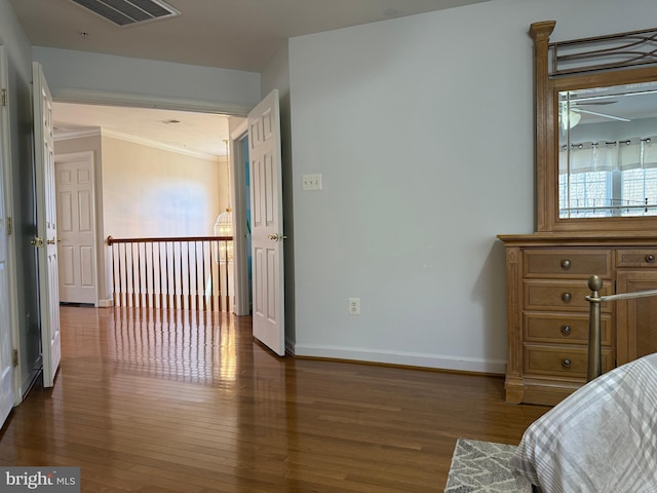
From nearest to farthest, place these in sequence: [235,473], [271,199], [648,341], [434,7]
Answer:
[235,473], [648,341], [434,7], [271,199]

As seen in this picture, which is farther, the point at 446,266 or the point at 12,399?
the point at 446,266

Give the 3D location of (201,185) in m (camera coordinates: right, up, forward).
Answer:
(-2.38, 1.15, 8.69)

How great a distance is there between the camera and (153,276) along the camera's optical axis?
639 cm

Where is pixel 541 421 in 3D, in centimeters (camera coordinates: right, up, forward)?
(53, -44, 116)

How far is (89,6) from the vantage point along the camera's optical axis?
9.12 feet

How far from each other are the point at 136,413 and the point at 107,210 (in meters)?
4.76

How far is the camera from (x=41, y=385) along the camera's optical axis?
2.88m

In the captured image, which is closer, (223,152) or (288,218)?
(288,218)

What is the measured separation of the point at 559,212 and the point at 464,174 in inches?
23.8

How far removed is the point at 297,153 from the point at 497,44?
4.93 ft

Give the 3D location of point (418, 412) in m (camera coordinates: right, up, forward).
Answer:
(0.46, -0.84, 2.35)

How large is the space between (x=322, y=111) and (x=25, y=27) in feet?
6.75

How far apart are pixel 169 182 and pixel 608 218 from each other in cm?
680

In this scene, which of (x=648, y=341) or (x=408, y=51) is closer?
(x=648, y=341)

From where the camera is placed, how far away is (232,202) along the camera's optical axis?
5297 millimetres

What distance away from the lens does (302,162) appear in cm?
341

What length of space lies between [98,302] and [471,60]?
5595 mm

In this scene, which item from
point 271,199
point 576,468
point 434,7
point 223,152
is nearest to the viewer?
point 576,468

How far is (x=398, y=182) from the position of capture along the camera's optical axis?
3121 mm

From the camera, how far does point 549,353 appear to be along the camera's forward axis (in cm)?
241

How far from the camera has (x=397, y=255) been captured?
10.3 feet

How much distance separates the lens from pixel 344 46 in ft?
10.6
